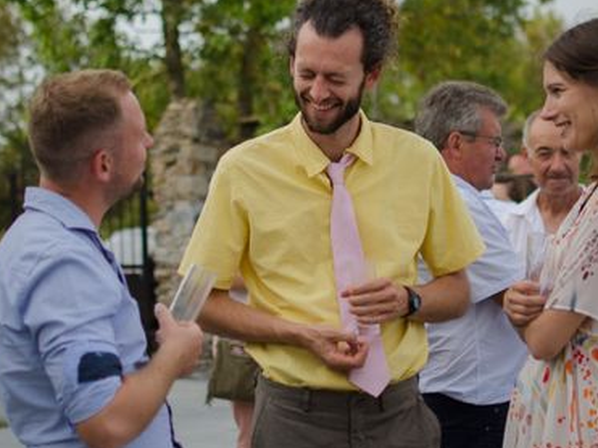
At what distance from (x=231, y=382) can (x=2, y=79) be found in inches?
1253

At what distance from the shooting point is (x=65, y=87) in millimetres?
2504

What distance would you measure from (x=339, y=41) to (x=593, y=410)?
112 centimetres

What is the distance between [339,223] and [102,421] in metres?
0.94

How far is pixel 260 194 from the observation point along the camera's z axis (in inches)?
120

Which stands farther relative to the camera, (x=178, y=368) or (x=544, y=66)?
(x=544, y=66)

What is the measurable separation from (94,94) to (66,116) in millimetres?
80

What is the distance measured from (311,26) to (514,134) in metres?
12.3

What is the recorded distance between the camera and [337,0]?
3.03 metres

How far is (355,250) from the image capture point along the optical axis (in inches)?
117

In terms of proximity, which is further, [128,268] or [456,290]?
[128,268]

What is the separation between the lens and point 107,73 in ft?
8.44

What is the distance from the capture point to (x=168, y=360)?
96.6 inches

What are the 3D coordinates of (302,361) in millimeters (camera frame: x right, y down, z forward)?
(8, 357, 2975)

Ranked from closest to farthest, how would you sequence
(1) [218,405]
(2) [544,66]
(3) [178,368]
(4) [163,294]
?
(3) [178,368], (2) [544,66], (1) [218,405], (4) [163,294]

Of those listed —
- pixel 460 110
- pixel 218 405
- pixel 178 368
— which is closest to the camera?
pixel 178 368

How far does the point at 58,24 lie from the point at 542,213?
1532cm

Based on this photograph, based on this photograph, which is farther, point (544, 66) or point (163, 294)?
point (163, 294)

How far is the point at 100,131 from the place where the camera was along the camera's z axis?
8.22ft

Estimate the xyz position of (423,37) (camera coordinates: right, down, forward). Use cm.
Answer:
(208, -312, 1915)

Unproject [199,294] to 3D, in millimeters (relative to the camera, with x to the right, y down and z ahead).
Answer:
(-224, 157, 2577)

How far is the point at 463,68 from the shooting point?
19.8 meters

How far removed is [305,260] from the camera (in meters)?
3.01
